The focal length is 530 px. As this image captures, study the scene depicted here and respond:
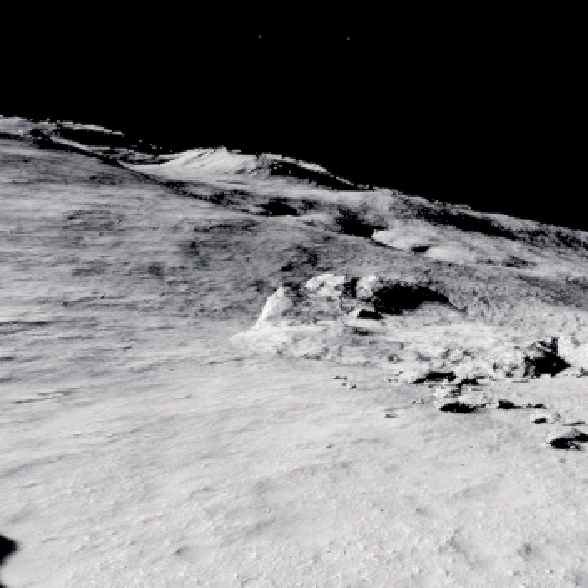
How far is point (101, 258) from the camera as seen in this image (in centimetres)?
6424

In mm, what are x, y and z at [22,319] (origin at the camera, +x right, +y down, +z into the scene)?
(-15939, 1312, 34881)

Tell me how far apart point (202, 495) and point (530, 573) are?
234 inches

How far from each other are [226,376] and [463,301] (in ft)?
175

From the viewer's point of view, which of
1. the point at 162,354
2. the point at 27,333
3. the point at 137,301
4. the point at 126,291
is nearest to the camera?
the point at 162,354

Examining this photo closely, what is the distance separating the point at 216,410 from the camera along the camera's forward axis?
58.7 ft

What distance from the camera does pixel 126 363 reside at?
2565cm

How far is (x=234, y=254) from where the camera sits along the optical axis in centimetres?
7772

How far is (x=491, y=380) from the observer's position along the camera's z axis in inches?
1065

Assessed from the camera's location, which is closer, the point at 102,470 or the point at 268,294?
the point at 102,470

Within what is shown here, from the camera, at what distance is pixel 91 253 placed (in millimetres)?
65902

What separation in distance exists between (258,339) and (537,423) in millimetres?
21120

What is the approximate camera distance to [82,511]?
10211mm

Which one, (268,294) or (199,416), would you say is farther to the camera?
(268,294)

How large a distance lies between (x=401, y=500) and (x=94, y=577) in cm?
529

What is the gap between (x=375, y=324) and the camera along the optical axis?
43.2m

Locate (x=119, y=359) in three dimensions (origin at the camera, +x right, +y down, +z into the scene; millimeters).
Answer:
(-7758, 2860, 26272)

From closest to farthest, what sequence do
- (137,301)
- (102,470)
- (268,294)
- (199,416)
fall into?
(102,470) → (199,416) → (137,301) → (268,294)

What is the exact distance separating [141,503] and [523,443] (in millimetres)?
9560

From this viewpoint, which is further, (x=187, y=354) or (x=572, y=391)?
(x=187, y=354)

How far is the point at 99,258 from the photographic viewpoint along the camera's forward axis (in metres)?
64.1

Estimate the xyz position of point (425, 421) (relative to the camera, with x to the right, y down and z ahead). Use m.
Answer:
(4.14, 3.89, 16.67)

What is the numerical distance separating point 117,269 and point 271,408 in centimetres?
4564
